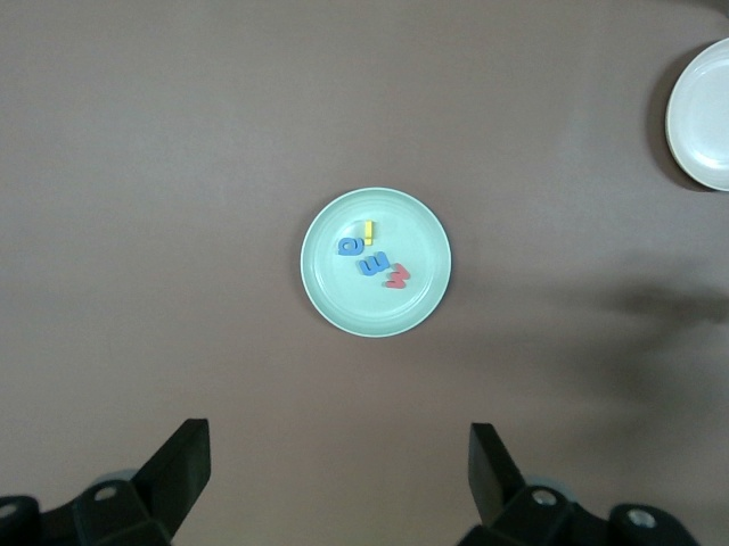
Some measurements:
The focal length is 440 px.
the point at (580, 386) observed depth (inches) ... 26
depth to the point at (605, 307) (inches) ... 25
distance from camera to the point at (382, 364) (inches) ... 25
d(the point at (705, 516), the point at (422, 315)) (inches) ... 22
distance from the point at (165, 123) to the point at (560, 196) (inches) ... 21
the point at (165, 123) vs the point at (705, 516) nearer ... point at (165, 123)
